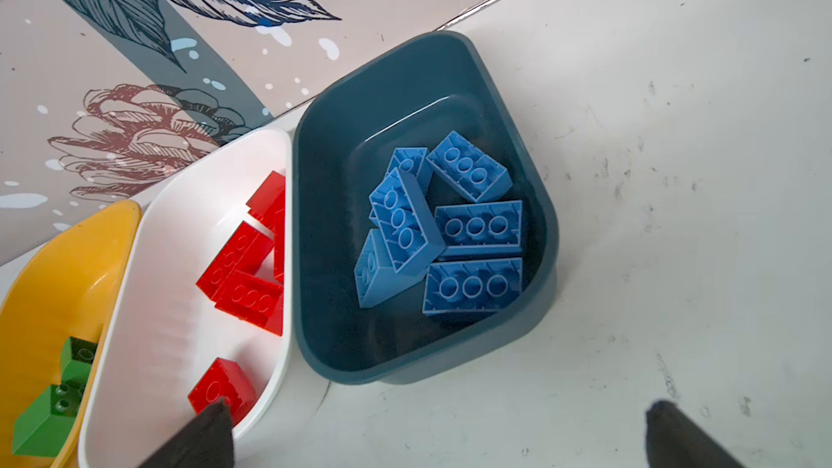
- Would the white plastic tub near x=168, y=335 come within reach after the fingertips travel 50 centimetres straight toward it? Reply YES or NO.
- YES
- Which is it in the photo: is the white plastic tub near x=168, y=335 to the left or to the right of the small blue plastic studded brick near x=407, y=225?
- Left
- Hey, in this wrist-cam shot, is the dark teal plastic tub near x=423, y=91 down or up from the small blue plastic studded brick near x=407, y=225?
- Up
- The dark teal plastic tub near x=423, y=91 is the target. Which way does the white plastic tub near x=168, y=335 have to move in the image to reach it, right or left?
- Right
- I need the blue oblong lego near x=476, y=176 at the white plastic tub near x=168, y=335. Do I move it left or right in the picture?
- Left
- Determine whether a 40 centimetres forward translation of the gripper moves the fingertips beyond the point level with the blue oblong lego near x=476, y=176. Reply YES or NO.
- YES
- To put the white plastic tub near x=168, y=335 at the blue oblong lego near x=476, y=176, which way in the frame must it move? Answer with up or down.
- Up
